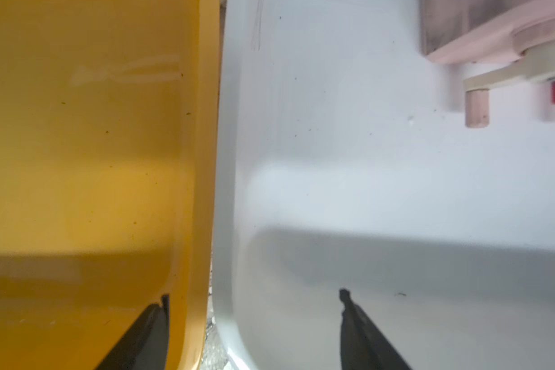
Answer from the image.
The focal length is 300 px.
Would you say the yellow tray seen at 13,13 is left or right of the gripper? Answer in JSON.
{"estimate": "left"}
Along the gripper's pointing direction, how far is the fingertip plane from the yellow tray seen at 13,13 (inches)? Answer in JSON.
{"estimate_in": 5.0}
